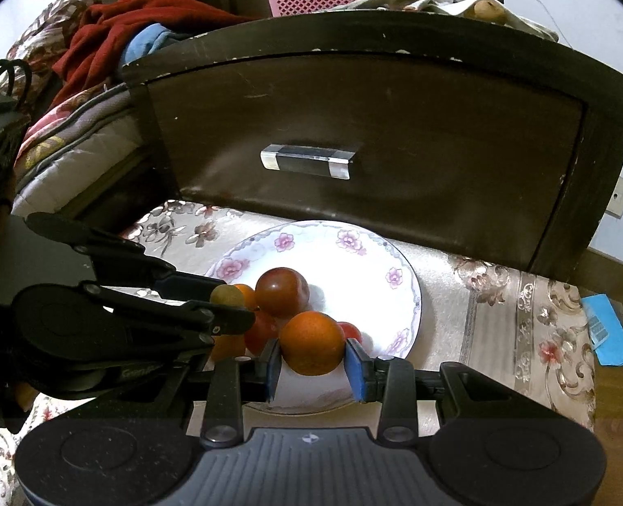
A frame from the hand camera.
distance from camera to the point at (263, 340)?
(A) 20.6 centimetres
(B) 12.9 centimetres
(A) 20.6 centimetres
Give the depth of the point at (298, 82) relative to the camera.
(A) 23.0 centimetres
(B) 49.2 centimetres
(A) 23.0 centimetres
Guess how far the point at (259, 368) is from the lens.
(A) 5.9 centimetres
(B) 2.2 centimetres
(C) 9.8 centimetres
(D) 3.6 centimetres
(C) 9.8 centimetres
For the point at (328, 404) and the point at (389, 339), which is farther from the camera?
(A) the point at (328, 404)
(B) the point at (389, 339)
(B) the point at (389, 339)
How far off is the point at (398, 152) from whoever took this picture?
(A) 11.7 centimetres
(B) 23.3 centimetres
(B) 23.3 centimetres
Along the viewing direction, how far away is the point at (544, 217)?
(A) 28.4 centimetres
(B) 19.6 centimetres
(C) 13.5 centimetres
(D) 41.1 centimetres
(B) 19.6 centimetres
